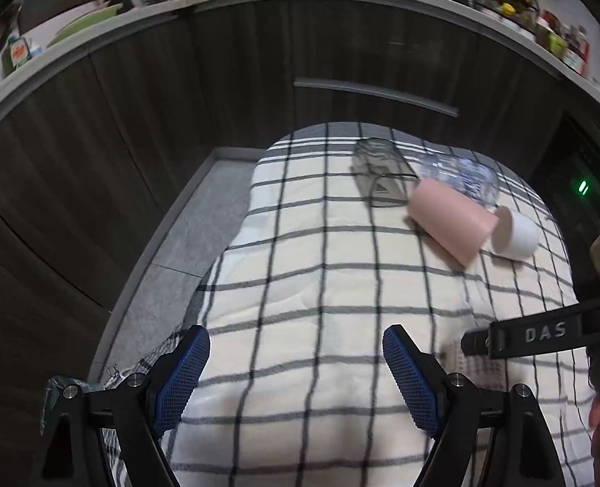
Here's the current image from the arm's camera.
Pixel (449, 157) appears at a camera distance of 30.1 cm.
The distance from the camera to pixel (255, 120) is 95.7 cm.
The camera depth at pixel (252, 136) is 102.9 cm.
Between pixel (308, 190) and pixel (486, 346), the object deeper in the scene is pixel (308, 190).
